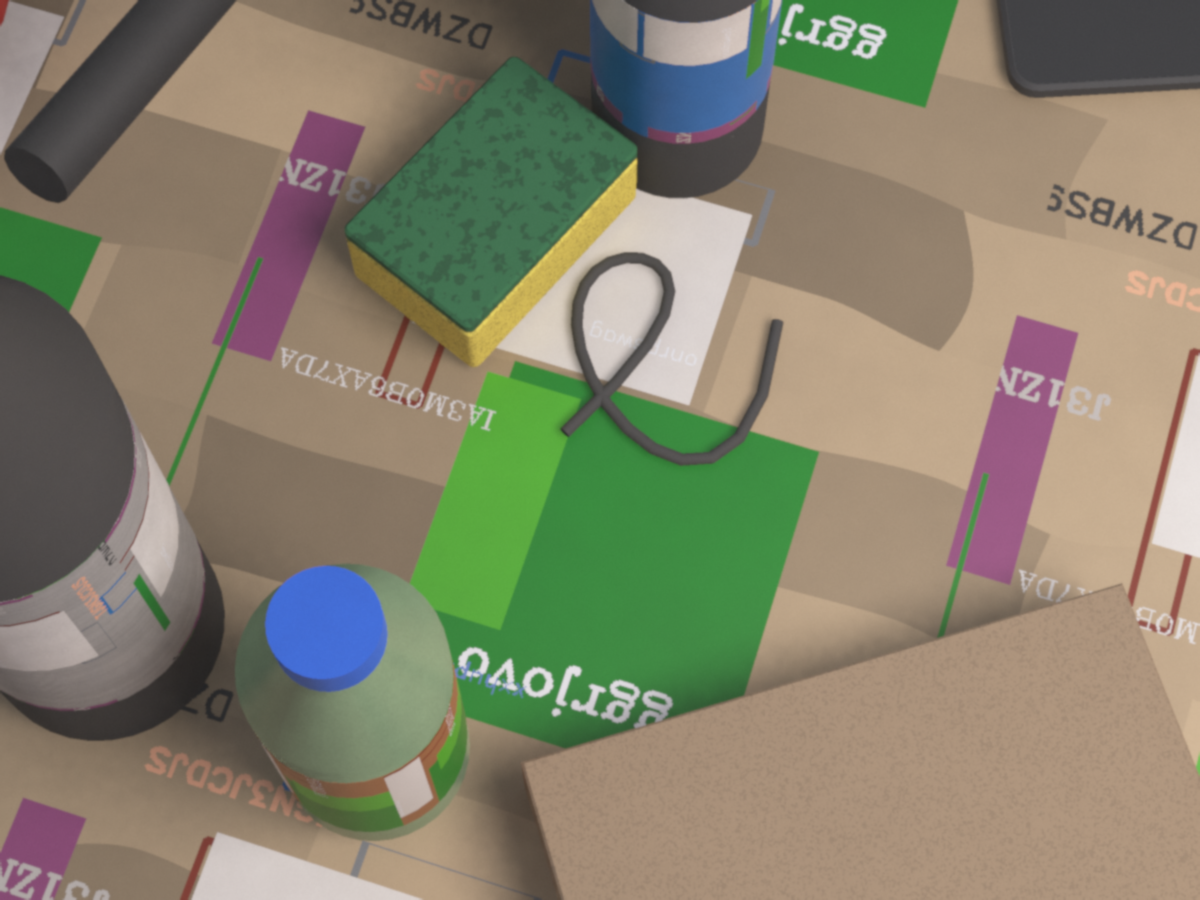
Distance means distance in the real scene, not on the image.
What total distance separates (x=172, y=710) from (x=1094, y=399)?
1.037ft

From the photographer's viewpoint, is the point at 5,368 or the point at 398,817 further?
the point at 398,817

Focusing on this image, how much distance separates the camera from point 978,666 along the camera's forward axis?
2.260ft

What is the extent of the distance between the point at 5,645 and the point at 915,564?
290mm

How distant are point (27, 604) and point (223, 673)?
0.485ft

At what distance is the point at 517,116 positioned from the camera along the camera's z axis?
0.75 m

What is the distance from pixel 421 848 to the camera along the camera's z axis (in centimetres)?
70.5

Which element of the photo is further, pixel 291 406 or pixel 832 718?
pixel 291 406

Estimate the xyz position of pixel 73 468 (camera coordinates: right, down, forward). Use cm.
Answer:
(-12.6, 0.4, 54.7)

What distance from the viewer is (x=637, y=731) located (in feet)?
2.24

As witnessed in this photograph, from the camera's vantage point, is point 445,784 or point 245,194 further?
point 245,194

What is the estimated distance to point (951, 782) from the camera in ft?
2.22

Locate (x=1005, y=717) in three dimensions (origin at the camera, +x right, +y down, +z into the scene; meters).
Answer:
(0.121, 0.080, 0.683)

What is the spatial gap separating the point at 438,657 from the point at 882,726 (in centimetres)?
14.5

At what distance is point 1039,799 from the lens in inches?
26.56

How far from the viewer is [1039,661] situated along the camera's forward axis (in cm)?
68.9

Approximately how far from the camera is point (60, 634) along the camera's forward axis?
612mm
